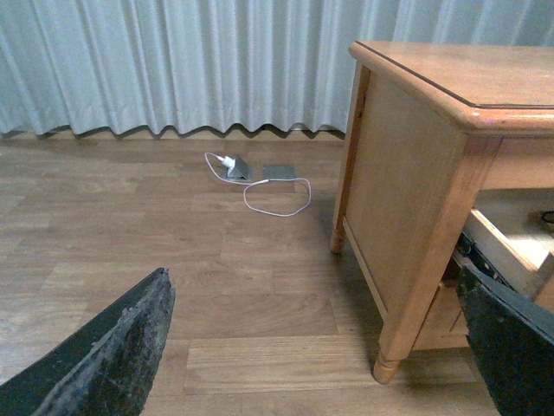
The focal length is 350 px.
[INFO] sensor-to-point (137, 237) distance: 1.0 m
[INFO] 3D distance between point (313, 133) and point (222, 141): 0.5 m
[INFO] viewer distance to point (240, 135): 1.7 m
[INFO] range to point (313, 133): 1.8 m
